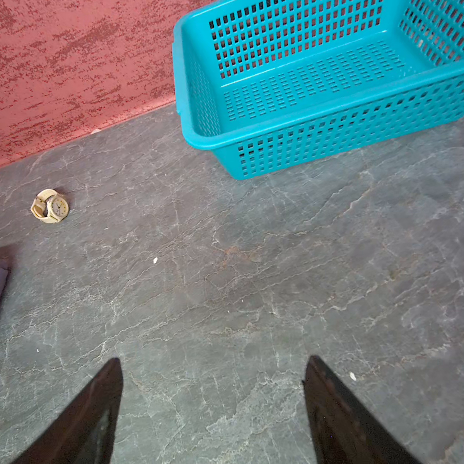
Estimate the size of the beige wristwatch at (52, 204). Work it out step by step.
Real span ≈ 5.0 cm
Edge pixels: (42, 221), (59, 193)
Apparent span = √((59 − 42)² + (221 − 193)²) = 33 px
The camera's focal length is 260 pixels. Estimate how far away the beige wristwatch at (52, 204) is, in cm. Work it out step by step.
Distance from the camera = focal length × real span ÷ apparent span = 260 × 5.0 ÷ 33 = 39.4 cm
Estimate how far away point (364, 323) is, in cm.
24.1
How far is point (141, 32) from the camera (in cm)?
40.0
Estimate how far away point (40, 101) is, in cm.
45.8
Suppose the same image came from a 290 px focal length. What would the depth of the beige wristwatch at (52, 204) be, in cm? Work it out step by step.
Distance from the camera = focal length × real span ÷ apparent span = 290 × 5.0 ÷ 33 = 43.9 cm
